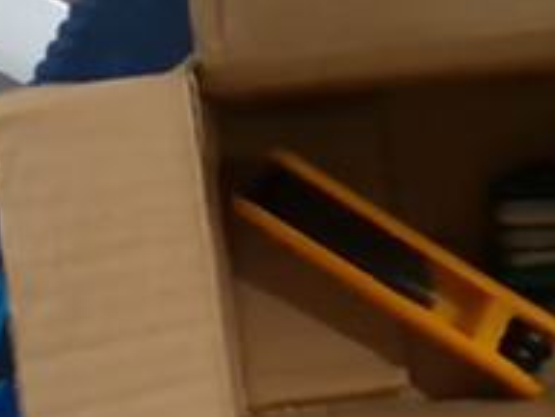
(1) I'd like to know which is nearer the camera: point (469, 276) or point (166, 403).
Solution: Point (166, 403).
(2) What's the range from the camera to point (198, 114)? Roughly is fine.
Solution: 0.31 m.
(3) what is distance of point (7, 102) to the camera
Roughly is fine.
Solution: 0.27 m.
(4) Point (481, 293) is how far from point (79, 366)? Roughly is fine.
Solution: 0.18 m.
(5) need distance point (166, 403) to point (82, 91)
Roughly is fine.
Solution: 0.07 m.
